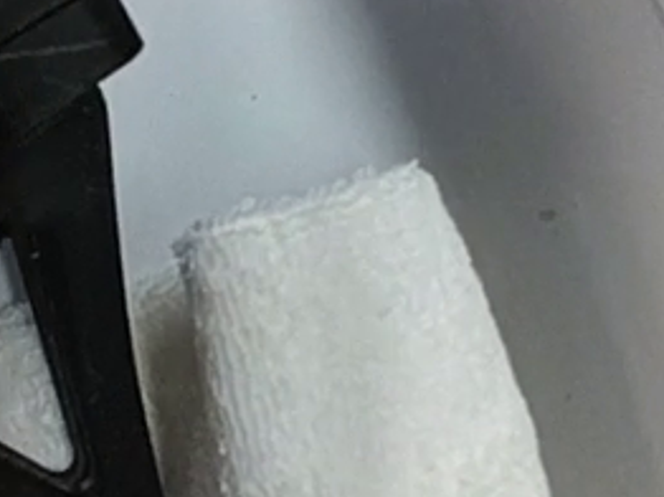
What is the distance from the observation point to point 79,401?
127mm

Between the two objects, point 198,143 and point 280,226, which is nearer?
point 280,226

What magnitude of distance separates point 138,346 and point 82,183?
5.4 centimetres

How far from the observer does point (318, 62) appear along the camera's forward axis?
0.167 metres

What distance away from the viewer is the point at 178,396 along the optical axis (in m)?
0.156

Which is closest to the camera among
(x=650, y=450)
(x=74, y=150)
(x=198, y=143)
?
(x=74, y=150)

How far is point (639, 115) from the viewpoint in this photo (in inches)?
5.20

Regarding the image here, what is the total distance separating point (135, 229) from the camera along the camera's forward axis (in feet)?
0.548

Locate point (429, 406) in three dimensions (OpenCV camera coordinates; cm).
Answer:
(1.3, 2.1, 11.4)

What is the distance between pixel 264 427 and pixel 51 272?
0.036 m

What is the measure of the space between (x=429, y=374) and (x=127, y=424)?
50mm

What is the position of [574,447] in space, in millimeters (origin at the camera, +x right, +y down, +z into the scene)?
(43, 35, 148)

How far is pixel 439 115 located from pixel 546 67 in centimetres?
2.2

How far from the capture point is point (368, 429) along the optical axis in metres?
0.113

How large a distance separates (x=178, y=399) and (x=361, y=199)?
0.199 feet

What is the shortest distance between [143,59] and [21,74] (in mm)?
95

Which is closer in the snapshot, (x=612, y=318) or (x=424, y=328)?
(x=424, y=328)

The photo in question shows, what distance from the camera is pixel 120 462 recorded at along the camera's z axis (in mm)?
134

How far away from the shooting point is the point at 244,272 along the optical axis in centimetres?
11.4

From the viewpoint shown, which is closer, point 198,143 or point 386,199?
point 386,199

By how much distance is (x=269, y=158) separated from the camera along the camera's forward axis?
165 mm

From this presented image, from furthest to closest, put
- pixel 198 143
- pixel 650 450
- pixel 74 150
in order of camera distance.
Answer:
pixel 198 143 → pixel 650 450 → pixel 74 150

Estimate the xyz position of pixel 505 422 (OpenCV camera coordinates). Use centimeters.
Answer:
(2.4, 2.4, 11.7)
